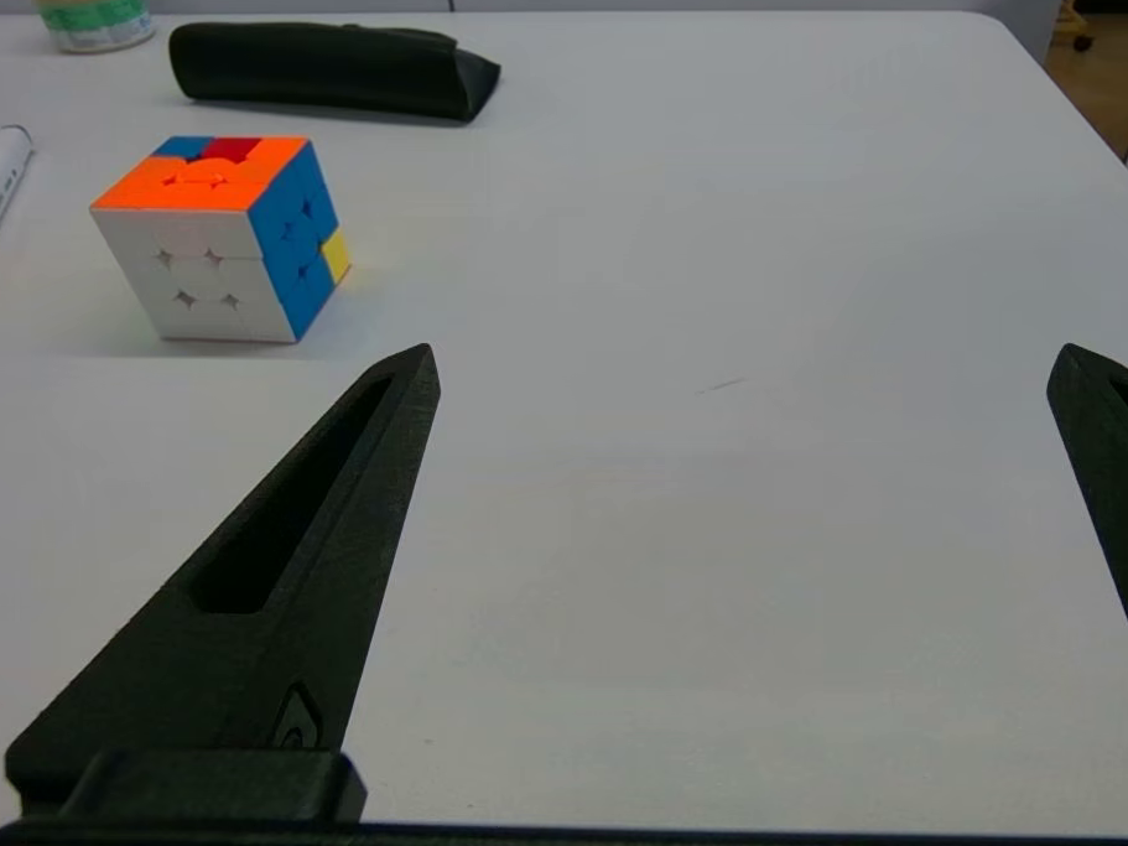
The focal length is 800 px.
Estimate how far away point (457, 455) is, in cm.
30.5
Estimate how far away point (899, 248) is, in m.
0.383
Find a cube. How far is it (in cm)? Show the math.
Position in the image: (219, 233)
Opposite edges: (219, 138), (219, 341)
Apparent span = 341 - 138 = 203 px
Real span ≈ 8.3 cm
Distance from the camera = focal length × real span / apparent span = 800 × 8.3 / 203 = 32.7 cm
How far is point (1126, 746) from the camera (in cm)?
23.3
